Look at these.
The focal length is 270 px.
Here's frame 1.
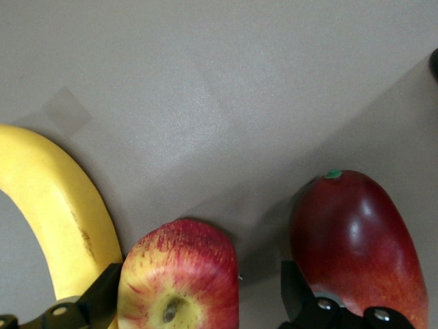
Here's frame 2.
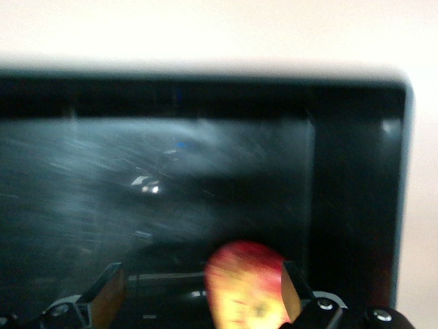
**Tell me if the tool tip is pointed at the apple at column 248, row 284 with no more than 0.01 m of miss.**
No.

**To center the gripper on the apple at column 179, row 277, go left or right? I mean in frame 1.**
Should be left.

